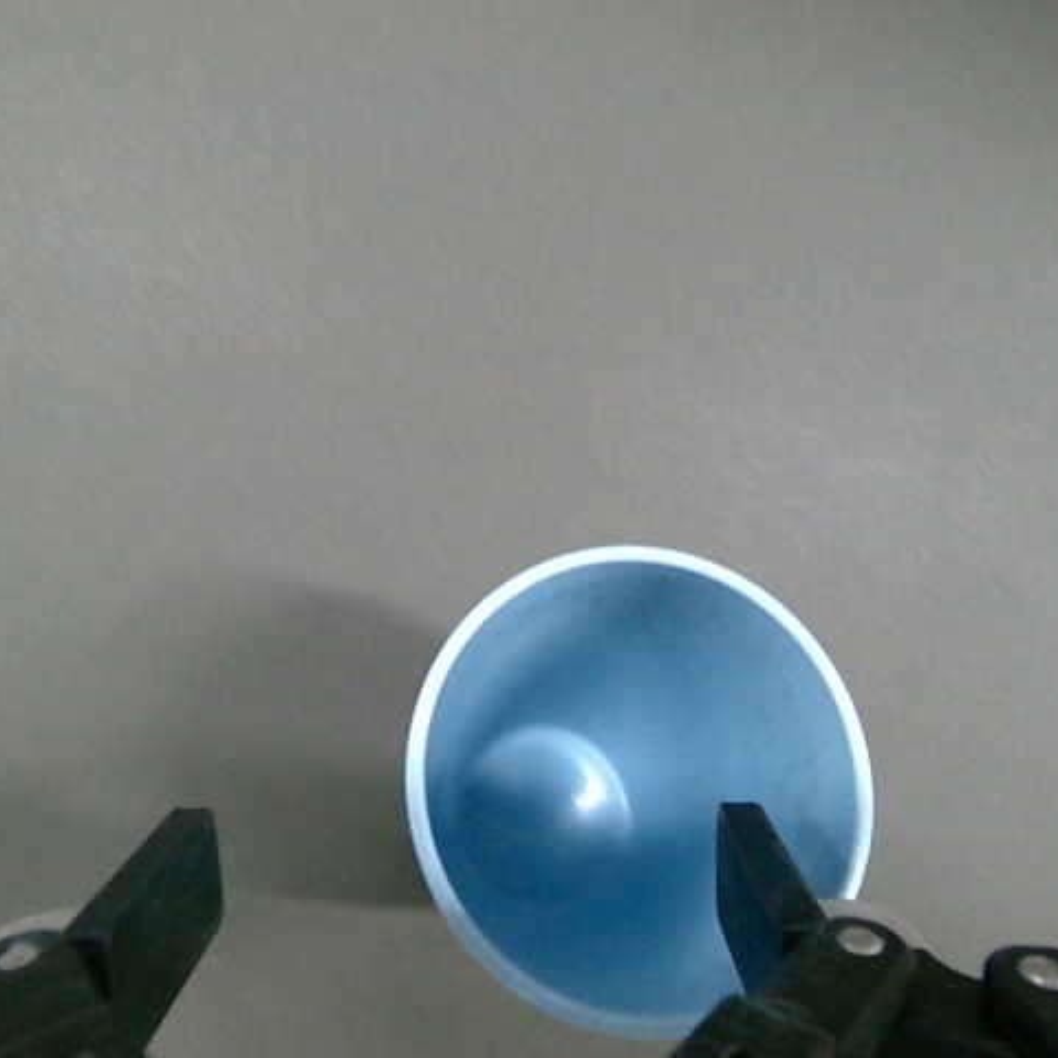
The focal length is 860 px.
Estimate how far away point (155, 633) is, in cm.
22.3
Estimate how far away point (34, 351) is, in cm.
21.6
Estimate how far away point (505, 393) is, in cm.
24.3
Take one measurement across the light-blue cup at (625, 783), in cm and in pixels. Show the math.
Actual size ≈ 7.8 cm
Edges: (452, 925), (808, 633)
Size in pixels = √((808 − 452)² + (925 − 633)²) = 460 px
